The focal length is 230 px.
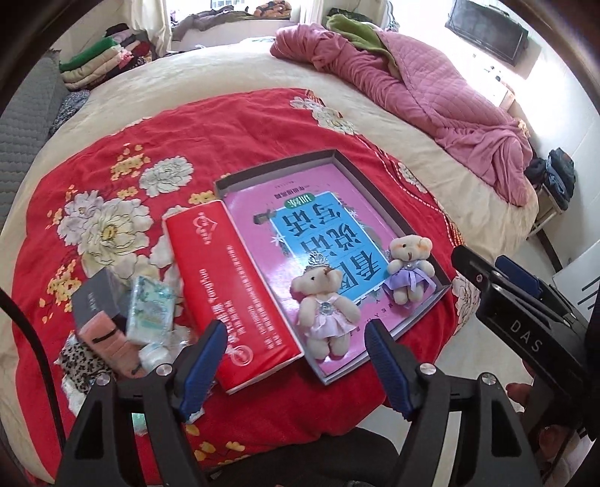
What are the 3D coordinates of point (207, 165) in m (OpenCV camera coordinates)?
(-0.162, -0.175, 0.366)

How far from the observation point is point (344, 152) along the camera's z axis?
1.348 feet

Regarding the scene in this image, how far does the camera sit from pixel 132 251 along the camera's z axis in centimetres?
27.3

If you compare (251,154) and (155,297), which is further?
(251,154)

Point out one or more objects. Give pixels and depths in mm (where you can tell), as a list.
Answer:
- pink quilt (423, 100): 523 mm
- purple dress (408, 271): 267 mm
- tiara (318, 260)
- red box (233, 292): 185 mm
- shallow grey tray (369, 193): 354 mm

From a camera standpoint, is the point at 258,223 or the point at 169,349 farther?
the point at 258,223

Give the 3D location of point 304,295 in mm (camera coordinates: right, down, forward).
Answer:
(7, 40, 273)

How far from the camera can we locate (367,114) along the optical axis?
1.818 ft

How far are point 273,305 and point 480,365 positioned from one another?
1.08 meters

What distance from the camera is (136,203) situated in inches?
12.34

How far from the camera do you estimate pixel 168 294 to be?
0.24m

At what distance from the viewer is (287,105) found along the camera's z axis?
0.49 meters

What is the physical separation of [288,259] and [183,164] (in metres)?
0.28

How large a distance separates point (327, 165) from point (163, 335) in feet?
1.21

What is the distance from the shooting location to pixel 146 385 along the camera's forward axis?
62mm

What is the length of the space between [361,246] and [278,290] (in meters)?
0.13

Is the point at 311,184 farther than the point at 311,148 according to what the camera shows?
No

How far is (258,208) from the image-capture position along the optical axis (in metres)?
0.33
